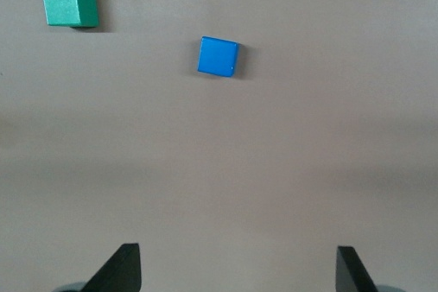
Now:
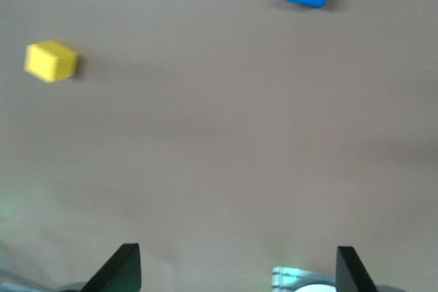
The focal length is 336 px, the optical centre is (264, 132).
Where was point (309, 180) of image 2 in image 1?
[231, 236]
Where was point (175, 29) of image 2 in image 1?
[92, 95]
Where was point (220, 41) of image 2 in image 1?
[138, 106]
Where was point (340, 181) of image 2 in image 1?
[260, 234]
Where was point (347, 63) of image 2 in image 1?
[257, 124]
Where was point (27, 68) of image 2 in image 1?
out of view
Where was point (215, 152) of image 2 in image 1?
[135, 214]
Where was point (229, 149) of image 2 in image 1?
[149, 210]
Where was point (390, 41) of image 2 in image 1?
[292, 104]
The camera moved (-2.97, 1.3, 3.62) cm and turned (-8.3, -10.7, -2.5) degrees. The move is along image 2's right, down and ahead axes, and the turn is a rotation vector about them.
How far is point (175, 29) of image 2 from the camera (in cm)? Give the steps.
In image 1: (92, 95)
Lens distortion: small
With the camera's turn undone = (92, 95) rotated by (8.3, 10.7, 2.5) degrees = (164, 43)
Shift in y = 43 − 29 = 14 px
Pixels from centre = 43 − 132 = -89 px
Depth = (focal length × move down − pixels from centre × move ahead) / shift = (336 × 1.3 − (-89) × 3.62) / 14 = (436.8 − (-322.18)) / 14 = 758.98 / 14 = 54.2 cm
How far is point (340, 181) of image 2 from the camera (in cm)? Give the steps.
In image 1: (260, 234)
Lens distortion: small
With the camera's turn undone = (260, 234) rotated by (8.3, 10.7, 2.5) degrees = (319, 185)
Shift in x = 319 − 340 = -21 px
Pixels from centre = 319 − 264 = 55 px
Depth = (focal length × move right − pixels from centre × move ahead) / shift = (336 × (-2.97) − 55 × 3.62) / (-21) = (-997.92 − 199.1) / (-21) = -1197.02 / (-21) = 57.0 cm
